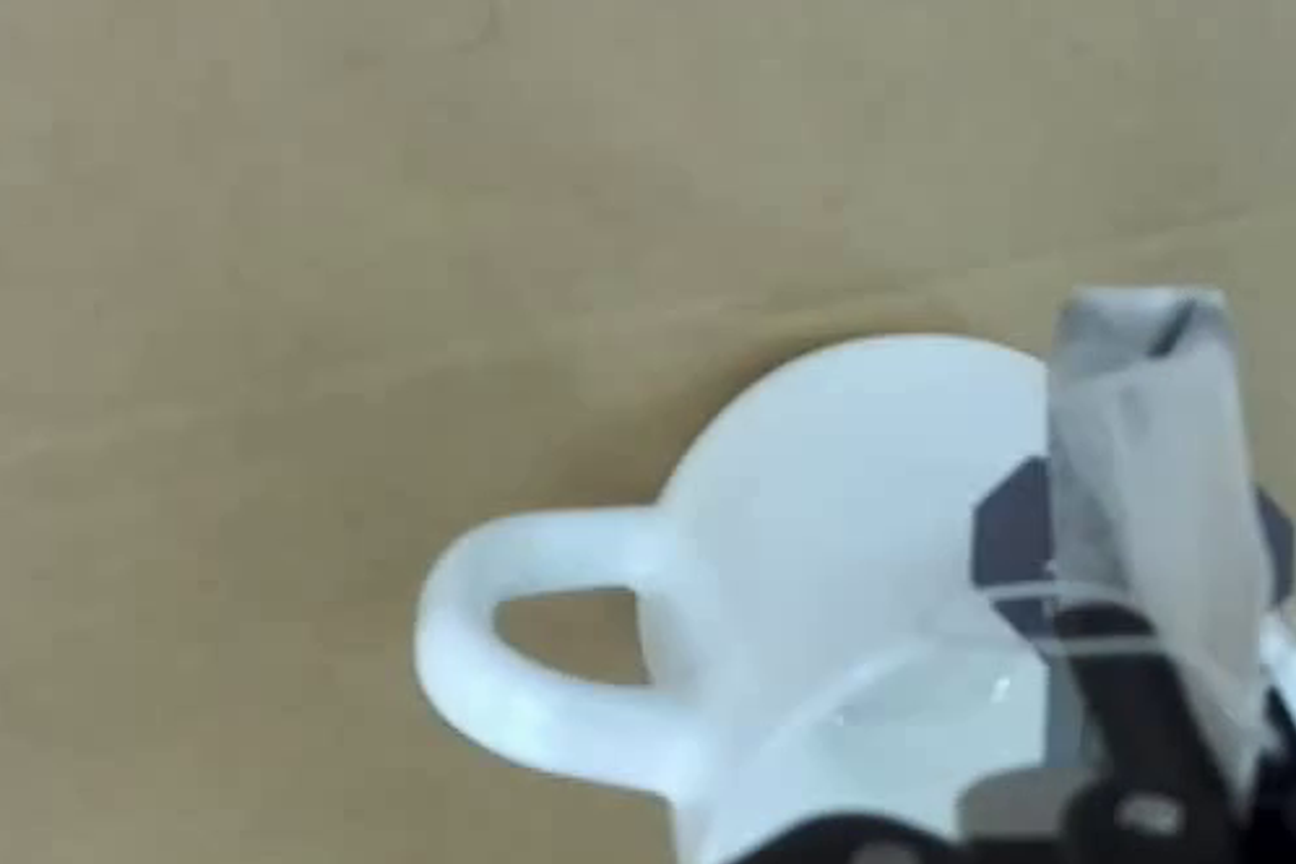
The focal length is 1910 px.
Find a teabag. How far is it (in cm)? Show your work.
Pixel: (1154, 446)
Edge pixels: (1056, 547), (1264, 537)
Size in pixels = sqrt((1264 - 1056)^2 + (547 - 537)^2) = 208 px
True size: about 1.7 cm
Depth = focal length * true size / size in pixels = 1910 * 1.7 / 208 = 15.6 cm
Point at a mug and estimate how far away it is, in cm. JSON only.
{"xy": [852, 446], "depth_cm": 23.6}
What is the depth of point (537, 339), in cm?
26.7
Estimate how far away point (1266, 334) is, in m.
0.29
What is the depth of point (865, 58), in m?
0.26
